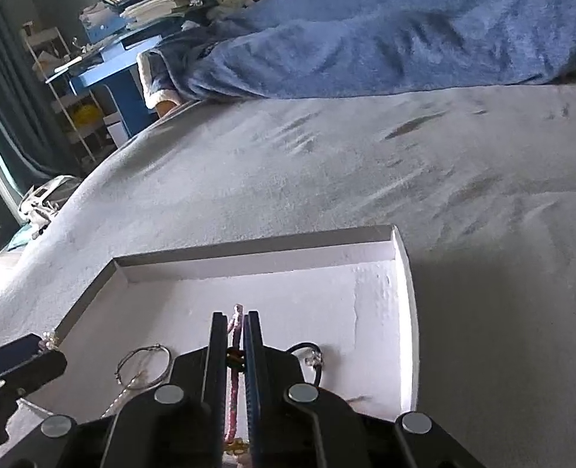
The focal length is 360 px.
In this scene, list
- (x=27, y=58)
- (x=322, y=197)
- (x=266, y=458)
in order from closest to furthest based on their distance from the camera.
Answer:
(x=266, y=458) → (x=322, y=197) → (x=27, y=58)

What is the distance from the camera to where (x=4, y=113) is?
143.0cm

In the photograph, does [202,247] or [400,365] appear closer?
[400,365]

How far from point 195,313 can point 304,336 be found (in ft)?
0.351

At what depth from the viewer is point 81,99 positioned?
1.901 metres

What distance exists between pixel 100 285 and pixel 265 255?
0.178m

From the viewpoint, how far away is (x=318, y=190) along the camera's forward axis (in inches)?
17.14

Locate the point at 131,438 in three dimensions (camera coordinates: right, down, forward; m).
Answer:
(-0.030, 0.042, 0.059)

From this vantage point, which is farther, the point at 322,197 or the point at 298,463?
the point at 322,197

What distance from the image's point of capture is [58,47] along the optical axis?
5.598ft

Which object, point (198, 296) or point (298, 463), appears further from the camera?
point (198, 296)

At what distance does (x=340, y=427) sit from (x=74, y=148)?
2.300 meters

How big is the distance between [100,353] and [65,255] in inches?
10.02

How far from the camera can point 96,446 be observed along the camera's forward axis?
0.203ft

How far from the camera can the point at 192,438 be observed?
0.068 m

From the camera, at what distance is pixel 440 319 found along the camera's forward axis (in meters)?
0.238

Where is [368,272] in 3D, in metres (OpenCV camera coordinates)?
(0.066, 0.031, 0.288)

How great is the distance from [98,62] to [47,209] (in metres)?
0.744

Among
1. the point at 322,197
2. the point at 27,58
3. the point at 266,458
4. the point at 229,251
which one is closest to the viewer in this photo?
the point at 266,458

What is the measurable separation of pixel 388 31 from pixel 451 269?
687 mm

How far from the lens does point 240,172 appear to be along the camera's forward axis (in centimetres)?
54.7

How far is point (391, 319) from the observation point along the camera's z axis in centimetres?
24.5

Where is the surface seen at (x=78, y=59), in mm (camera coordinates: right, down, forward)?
(-884, -776, 1240)
